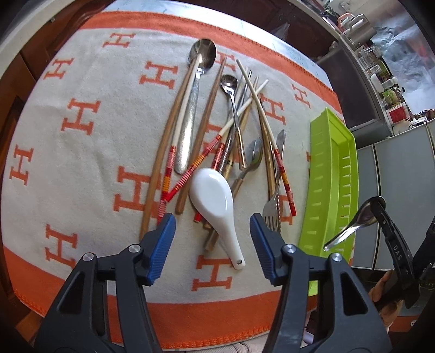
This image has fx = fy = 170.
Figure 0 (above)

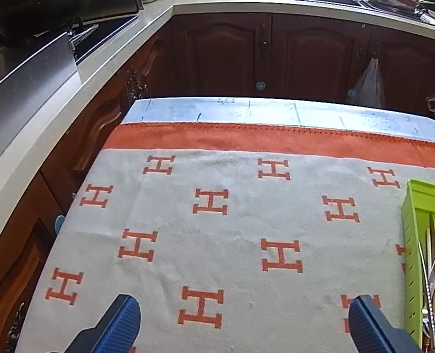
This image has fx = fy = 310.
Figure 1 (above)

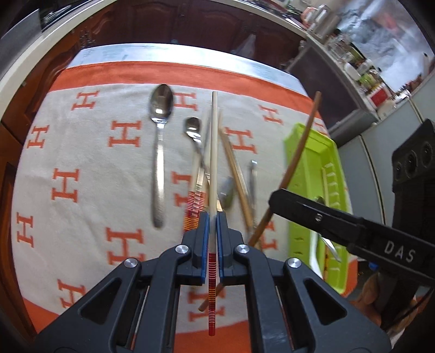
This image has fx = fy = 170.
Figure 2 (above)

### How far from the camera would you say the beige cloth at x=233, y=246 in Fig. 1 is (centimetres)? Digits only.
35.7

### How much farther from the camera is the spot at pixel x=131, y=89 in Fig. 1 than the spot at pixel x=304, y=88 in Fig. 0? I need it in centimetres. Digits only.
46.1

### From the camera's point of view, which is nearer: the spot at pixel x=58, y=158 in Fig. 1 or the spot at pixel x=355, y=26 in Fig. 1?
spot at pixel x=58, y=158 in Fig. 1

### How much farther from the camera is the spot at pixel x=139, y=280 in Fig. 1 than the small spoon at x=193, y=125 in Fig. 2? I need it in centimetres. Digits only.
9.6

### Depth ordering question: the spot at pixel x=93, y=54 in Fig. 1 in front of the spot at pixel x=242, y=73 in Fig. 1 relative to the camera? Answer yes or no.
Yes

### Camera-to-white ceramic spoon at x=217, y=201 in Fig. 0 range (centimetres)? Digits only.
16.0

